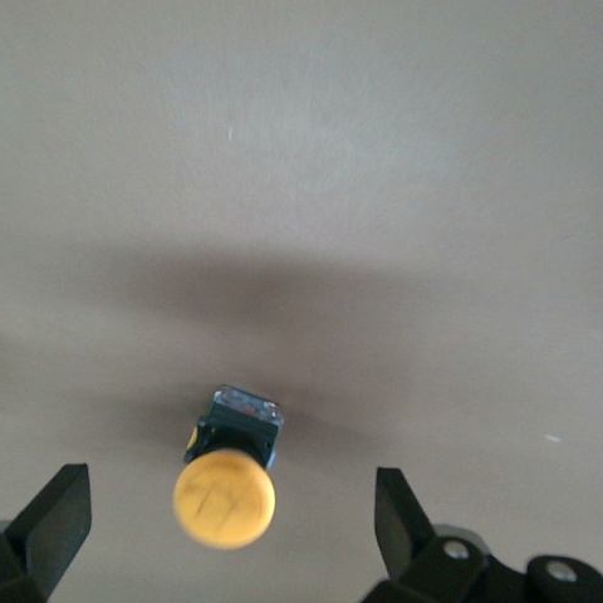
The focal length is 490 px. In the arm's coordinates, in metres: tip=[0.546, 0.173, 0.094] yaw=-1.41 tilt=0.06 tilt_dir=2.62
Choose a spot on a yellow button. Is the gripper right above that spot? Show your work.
Yellow button: pixel (222, 490)
Spot straight below the gripper: (242, 454)
Offset right in the image ≈ -0.007 m
Offset up in the image ≈ -0.012 m
Image right, in the arm's axes = (cos(yaw), sin(yaw)) = (cos(-1.41), sin(-1.41)) = (0.160, -0.987)
Image up, in the arm's axes = (-sin(yaw), cos(yaw)) = (0.987, 0.160)
Move = offset right × image right + offset up × image up = -0.007 × (0.160, -0.987) + (-0.012) × (0.987, 0.160) = (-0.013, 0.005) m
Target = tip + move = (0.546, 0.173) + (-0.013, 0.005) = (0.533, 0.178) m
Distance to move = √((-0.013)² + 0.005²) = 0.014 m
Lined up (within 0.02 m)? 0.014 < 0.02, so yes
